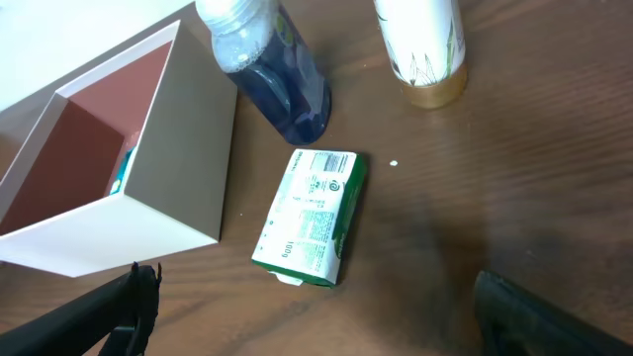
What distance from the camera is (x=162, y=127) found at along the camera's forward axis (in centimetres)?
24.4

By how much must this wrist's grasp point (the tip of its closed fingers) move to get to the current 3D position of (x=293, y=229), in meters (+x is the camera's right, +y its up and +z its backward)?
(-0.013, 0.001, -0.110)

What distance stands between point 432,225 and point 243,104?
9.48 inches

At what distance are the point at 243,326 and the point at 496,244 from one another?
0.169 metres

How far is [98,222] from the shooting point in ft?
0.761

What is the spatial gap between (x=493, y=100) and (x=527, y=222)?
9.0 centimetres

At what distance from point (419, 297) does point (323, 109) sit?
0.539 ft

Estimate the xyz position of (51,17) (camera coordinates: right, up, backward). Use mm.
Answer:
(-493, 300, -599)

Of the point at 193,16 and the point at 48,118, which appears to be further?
the point at 193,16

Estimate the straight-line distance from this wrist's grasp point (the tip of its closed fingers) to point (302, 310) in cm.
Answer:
12.5

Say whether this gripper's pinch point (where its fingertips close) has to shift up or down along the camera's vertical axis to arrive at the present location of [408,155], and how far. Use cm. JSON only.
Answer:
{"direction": "up", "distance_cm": 5.0}

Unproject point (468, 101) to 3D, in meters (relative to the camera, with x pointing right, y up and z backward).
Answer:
(0.111, 0.054, -0.229)

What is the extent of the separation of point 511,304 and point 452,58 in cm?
17.4

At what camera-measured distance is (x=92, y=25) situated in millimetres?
615

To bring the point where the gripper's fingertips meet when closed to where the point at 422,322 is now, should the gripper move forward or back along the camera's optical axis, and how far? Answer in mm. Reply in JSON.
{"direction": "forward", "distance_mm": 79}

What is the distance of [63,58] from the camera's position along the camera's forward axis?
671mm

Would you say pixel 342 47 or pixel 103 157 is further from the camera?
pixel 103 157

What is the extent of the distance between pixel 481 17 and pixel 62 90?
0.424 m

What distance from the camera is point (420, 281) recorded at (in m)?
0.185

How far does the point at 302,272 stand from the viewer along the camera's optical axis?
190mm

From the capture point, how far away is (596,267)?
15.3 cm

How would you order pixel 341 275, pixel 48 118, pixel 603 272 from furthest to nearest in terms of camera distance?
pixel 48 118
pixel 341 275
pixel 603 272

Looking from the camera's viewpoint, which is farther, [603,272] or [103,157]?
[103,157]

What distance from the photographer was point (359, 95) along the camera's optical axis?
280 millimetres

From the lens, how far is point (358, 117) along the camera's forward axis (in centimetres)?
26.7

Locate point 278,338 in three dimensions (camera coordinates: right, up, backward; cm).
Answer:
(-2.3, -10.4, -20.6)

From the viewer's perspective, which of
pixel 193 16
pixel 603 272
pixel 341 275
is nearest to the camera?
pixel 603 272
